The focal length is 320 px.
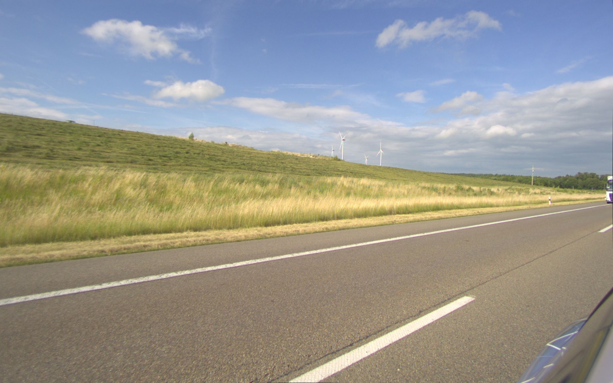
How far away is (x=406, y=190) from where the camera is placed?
4061 cm

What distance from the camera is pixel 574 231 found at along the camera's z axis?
38.4 ft

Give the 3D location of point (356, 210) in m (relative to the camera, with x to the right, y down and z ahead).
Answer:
(3.15, 1.25, 18.41)

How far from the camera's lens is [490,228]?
12725 mm

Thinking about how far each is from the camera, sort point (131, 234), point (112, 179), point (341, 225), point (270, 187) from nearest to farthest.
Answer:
point (131, 234), point (341, 225), point (112, 179), point (270, 187)

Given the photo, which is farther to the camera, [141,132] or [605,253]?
[141,132]

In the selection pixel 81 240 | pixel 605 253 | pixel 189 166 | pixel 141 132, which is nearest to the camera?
pixel 605 253

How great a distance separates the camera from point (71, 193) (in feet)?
58.1

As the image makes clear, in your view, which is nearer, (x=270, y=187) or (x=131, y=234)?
(x=131, y=234)

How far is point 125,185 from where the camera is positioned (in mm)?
20102

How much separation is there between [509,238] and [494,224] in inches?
192

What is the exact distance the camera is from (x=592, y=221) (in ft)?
52.9

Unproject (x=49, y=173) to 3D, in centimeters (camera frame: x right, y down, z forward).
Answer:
(-1658, -89, 2077)

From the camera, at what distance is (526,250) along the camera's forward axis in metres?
7.91

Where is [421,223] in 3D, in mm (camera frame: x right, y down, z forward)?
(5565, 1601, 14833)

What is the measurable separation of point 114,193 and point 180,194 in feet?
12.6

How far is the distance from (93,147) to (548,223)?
42.8 meters

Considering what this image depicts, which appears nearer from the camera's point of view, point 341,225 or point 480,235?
point 480,235

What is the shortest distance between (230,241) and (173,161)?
3238 cm

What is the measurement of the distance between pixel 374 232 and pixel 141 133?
6746 cm

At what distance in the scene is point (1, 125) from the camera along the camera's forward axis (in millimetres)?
41676

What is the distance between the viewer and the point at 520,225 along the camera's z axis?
14.0 m

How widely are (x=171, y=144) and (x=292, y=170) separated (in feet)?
74.7
